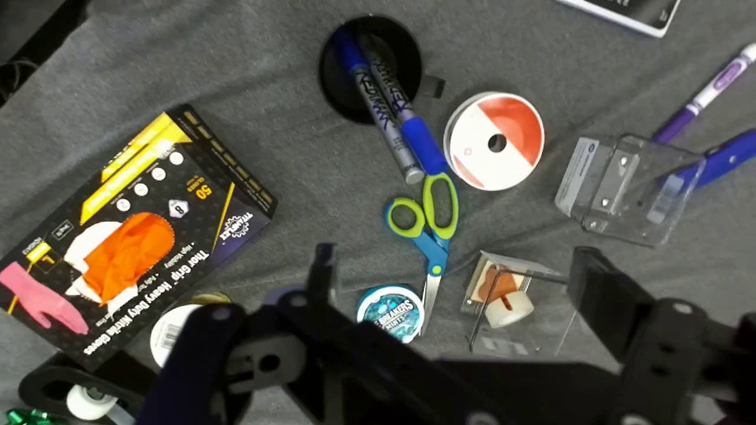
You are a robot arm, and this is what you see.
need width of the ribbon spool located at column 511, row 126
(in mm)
Something like 108 millimetres.

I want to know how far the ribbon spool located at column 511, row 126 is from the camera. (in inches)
Around 17.8 inches.

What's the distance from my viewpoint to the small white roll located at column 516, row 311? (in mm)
The camera is 491 millimetres from the small white roll located at column 516, row 311.

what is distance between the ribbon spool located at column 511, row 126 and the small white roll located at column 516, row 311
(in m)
Roughly 0.206 metres in a straight line.

